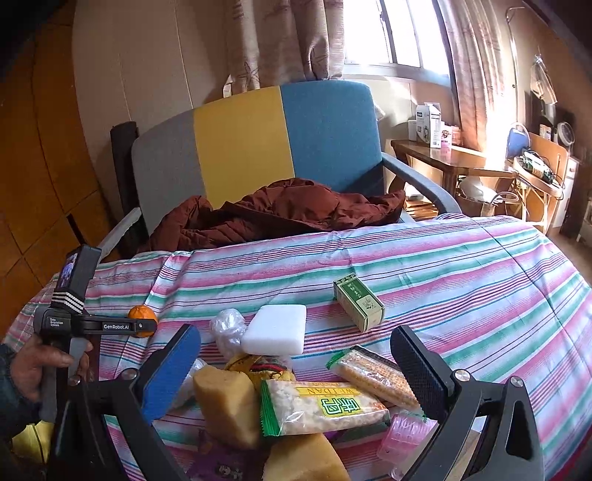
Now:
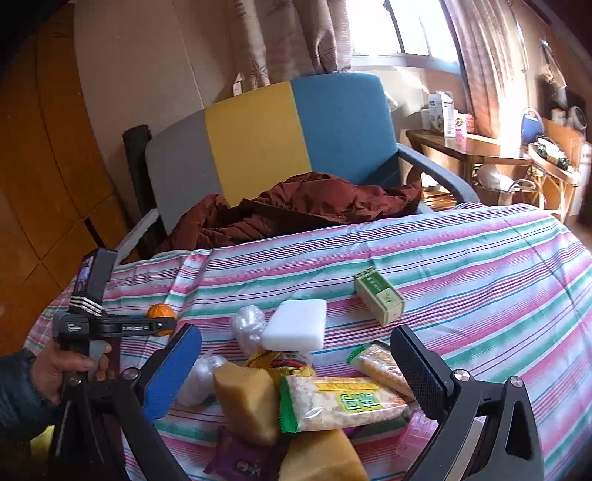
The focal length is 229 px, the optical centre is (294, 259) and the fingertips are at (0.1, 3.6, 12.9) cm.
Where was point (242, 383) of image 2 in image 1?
[222, 386]
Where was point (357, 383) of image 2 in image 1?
[338, 388]
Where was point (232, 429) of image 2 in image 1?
[212, 432]
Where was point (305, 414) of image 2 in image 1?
[286, 418]
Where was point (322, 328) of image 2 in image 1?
[302, 333]
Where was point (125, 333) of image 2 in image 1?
[106, 331]
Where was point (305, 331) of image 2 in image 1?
[285, 335]
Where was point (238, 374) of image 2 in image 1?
[219, 377]
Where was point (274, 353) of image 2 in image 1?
[254, 357]
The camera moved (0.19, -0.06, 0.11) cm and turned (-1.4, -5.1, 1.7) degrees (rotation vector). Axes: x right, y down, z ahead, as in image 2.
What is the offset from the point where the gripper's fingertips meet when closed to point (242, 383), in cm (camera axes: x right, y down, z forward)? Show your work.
In image 1: (222, 386)
Lens distortion: too large to triangulate
Estimated depth ≈ 15.6 cm
Right of the camera ≈ -4.1 cm
Down from the camera ≈ 9.7 cm
Offset = (right, down, depth) − fingertips = (-4.1, 9.7, 15.6) − (0.1, 3.6, 12.9) = (-4.2, 6.1, 2.7) cm
Between the fingers? no
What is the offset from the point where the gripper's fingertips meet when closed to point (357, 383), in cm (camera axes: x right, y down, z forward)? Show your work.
In image 1: (338, 388)
Lens distortion: too large to triangulate
Estimated depth ≈ 16.5 cm
Right of the camera ≈ 5.3 cm
Down from the camera ≈ 10.4 cm
Offset = (right, down, depth) − fingertips = (5.3, 10.4, 16.5) − (0.1, 3.6, 12.9) = (5.2, 6.8, 3.6) cm
Between the fingers? no
